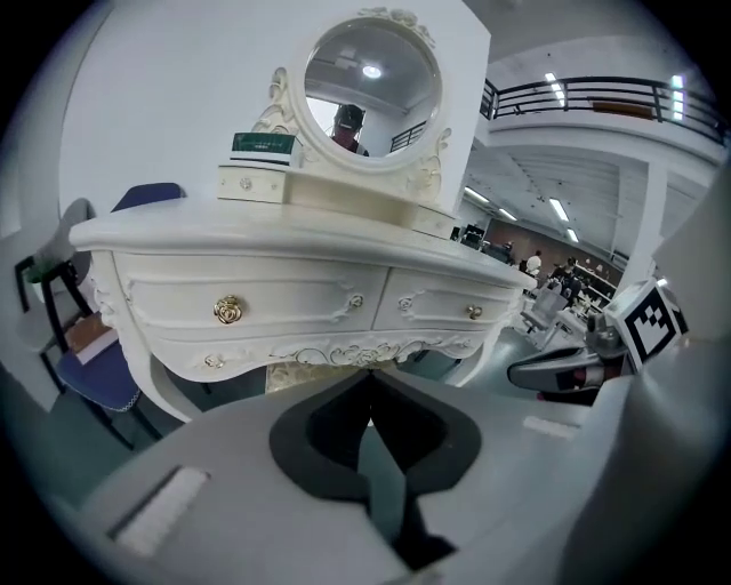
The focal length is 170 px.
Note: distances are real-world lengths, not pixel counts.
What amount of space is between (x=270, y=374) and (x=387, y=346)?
0.938 feet

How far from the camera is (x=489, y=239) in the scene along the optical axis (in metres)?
4.41

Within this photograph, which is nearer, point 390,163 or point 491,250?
point 390,163

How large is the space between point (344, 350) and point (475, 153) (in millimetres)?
3689

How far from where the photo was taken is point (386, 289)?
0.25m

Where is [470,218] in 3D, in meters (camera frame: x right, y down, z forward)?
(2.859, -1.965, 4.146)

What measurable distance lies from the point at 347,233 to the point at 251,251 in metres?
0.10

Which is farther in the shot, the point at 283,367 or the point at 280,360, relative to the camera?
the point at 283,367

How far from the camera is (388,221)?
519 millimetres

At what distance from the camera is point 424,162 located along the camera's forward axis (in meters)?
0.51

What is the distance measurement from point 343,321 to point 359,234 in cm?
12.8

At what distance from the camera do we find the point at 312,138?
381mm

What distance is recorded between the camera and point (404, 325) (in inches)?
11.73

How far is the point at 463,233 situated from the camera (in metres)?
4.64

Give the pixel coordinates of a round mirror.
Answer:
(371, 86)

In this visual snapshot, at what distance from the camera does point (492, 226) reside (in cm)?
429.6

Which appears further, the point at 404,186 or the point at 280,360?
the point at 404,186

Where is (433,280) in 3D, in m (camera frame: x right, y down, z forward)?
(0.104, -0.014, 0.258)
